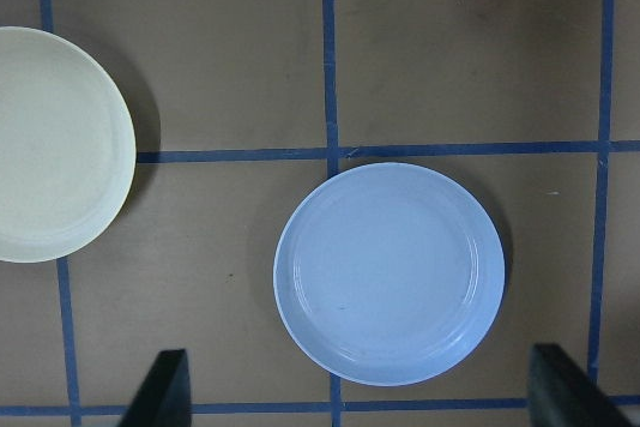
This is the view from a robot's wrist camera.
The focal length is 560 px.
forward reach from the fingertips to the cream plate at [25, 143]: 33.4 cm
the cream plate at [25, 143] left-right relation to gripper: left
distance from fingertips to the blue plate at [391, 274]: 35.2 cm
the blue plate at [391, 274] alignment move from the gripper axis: right 5.7 cm, down 8.4 cm
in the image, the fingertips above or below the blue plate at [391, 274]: below
